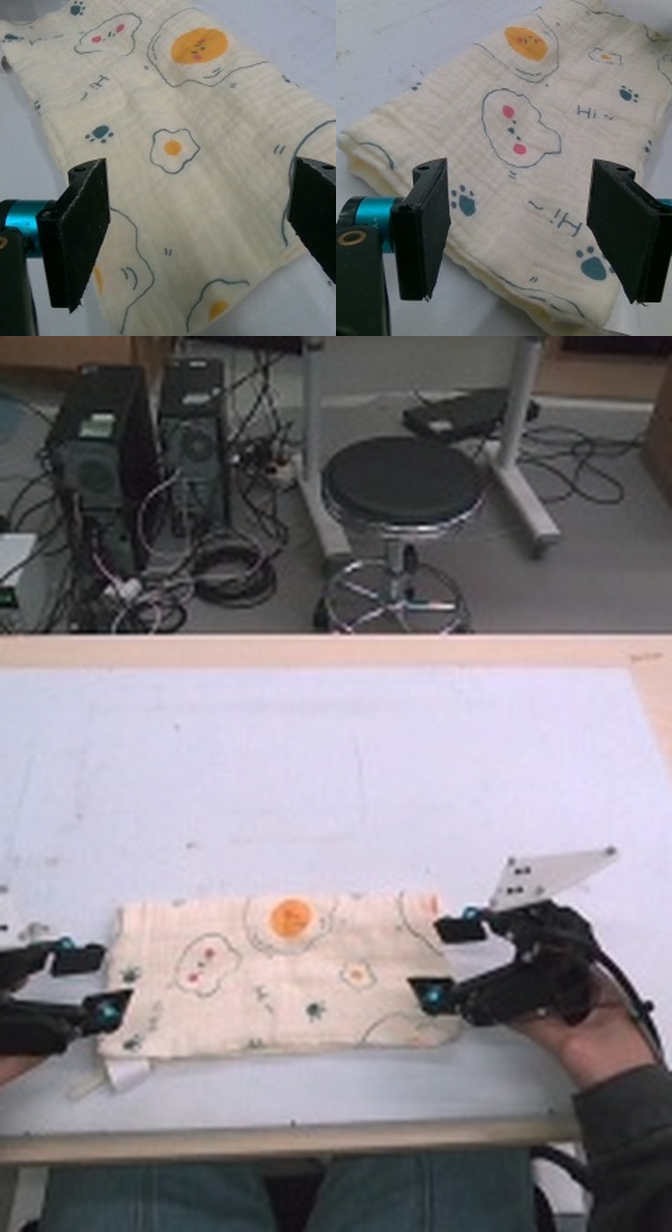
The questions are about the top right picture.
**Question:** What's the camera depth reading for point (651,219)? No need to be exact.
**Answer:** 71 millimetres

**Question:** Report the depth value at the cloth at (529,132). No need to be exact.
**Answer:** 188 millimetres

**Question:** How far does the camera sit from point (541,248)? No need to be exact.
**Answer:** 143 millimetres

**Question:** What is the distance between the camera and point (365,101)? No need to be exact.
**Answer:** 181 millimetres

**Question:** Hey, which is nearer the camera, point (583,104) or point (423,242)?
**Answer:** point (423,242)

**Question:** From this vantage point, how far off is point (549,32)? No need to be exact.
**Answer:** 245 millimetres

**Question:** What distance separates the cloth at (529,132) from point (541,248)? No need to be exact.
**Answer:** 74 millimetres

